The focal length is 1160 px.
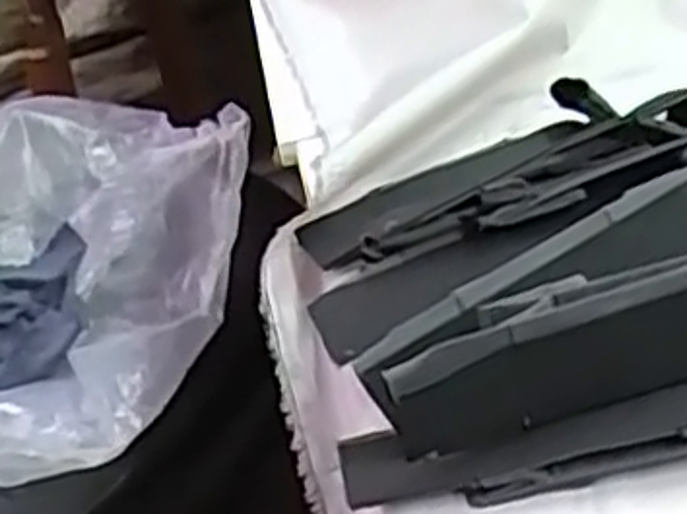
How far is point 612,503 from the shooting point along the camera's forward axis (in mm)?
446

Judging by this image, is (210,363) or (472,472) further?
(210,363)

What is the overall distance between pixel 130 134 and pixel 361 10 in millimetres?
357

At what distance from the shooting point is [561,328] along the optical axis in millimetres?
453

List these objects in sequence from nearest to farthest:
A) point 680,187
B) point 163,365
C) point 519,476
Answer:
point 519,476, point 680,187, point 163,365

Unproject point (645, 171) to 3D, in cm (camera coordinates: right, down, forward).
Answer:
(13.7, -3.9, 52.4)

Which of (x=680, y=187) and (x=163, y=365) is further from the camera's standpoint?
(x=163, y=365)

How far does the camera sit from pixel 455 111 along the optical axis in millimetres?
672

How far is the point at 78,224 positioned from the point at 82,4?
1.020 meters

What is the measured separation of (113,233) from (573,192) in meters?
0.548

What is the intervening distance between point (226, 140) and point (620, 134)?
0.501 metres

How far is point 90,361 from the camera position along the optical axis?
94.9 cm

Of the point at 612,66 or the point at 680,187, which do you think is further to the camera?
the point at 612,66

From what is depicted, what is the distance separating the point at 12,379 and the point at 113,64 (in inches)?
47.04

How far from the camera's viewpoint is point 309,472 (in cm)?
53.2

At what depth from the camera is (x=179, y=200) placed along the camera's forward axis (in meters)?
0.985

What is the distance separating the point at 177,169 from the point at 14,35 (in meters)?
0.423

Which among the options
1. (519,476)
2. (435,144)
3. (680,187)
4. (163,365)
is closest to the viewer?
(519,476)

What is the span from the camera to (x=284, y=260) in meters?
0.593

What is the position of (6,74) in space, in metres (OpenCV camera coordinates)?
(-0.600, -0.325, 2.078)

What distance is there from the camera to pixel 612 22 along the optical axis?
74.1cm

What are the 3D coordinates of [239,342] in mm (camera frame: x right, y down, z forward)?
(-86, 71, 964)

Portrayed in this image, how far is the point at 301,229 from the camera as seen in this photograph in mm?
604
